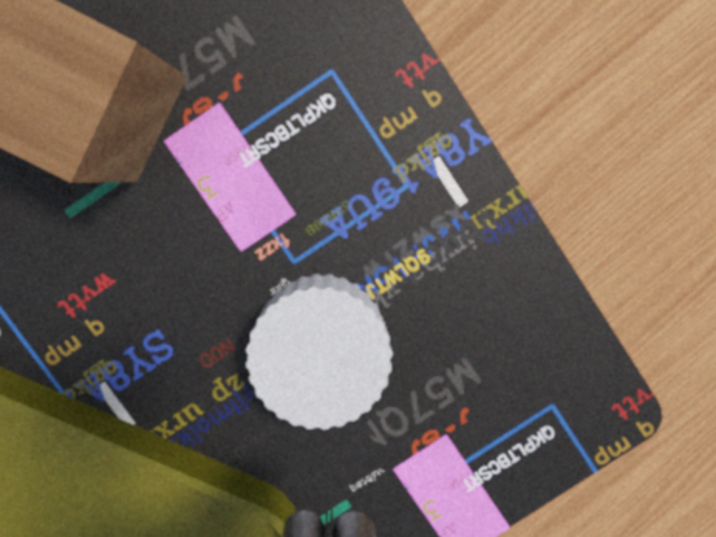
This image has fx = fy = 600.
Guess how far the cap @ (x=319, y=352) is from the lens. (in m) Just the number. 0.235
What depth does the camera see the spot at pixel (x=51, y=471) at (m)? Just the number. 0.268
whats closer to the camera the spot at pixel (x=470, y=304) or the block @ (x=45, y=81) block @ (x=45, y=81)
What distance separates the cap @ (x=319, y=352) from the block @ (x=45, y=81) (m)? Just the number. 0.133
